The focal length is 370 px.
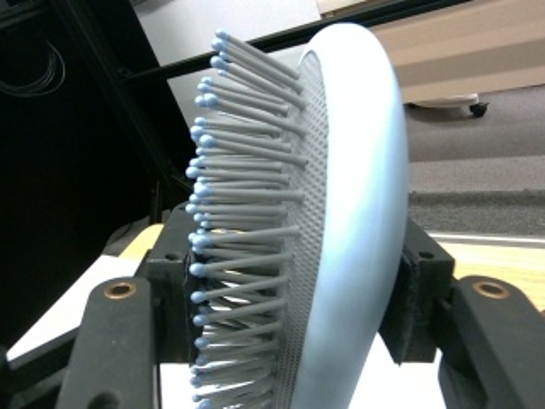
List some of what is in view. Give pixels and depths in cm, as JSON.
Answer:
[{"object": "pale blue hairbrush", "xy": [331, 212], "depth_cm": 6.6}]

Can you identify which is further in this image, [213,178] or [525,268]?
[525,268]

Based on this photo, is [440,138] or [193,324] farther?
[440,138]

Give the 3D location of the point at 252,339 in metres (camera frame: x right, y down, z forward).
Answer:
(-0.004, 0.029, 0.078)

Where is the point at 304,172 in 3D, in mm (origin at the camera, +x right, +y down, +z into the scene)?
(6, -6, 74)

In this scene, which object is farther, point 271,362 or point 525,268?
point 525,268

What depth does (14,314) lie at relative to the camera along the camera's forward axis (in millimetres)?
1162

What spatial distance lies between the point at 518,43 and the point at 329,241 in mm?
1274

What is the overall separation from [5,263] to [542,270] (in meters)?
1.36

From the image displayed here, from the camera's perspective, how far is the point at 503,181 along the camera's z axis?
51.45 inches

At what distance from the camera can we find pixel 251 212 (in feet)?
0.26

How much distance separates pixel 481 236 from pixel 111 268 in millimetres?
1079

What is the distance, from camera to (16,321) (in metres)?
1.17

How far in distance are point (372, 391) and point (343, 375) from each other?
0.23 m

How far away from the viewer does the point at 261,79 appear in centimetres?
8.2

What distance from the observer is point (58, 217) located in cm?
127.4

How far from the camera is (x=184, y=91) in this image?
157.8 cm

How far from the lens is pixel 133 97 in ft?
4.41
